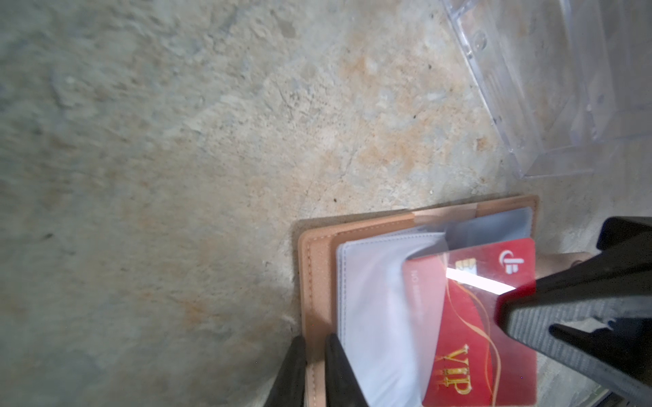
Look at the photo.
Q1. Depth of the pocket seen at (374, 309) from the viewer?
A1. 10.7 centimetres.

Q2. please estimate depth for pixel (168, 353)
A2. 7.7 centimetres.

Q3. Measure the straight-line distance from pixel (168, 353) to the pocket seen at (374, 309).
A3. 8.3 centimetres.

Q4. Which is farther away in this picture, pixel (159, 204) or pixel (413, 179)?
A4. Pixel (413, 179).

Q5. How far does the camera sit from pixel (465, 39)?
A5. 10.6 centimetres.

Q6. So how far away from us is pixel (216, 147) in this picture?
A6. 7.3 centimetres.

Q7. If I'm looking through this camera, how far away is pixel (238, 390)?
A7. 9.0 centimetres.

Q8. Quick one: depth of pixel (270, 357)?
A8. 9.3 centimetres.

